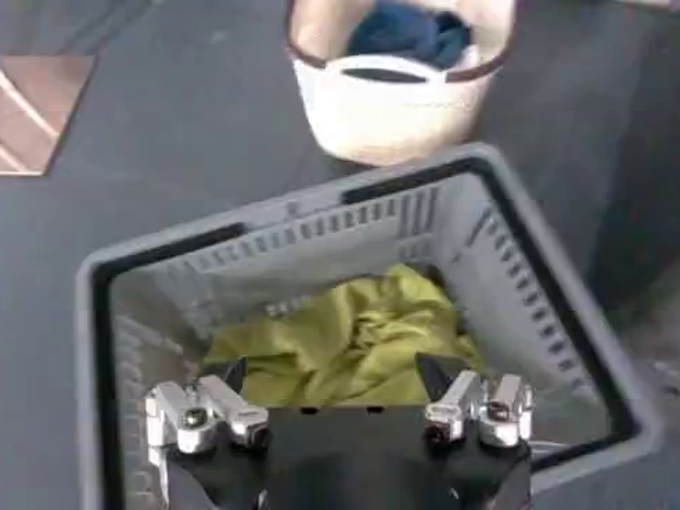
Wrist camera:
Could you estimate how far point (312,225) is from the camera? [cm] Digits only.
49.6

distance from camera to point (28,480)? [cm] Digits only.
54.5

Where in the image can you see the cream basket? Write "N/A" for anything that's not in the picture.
(398,69)

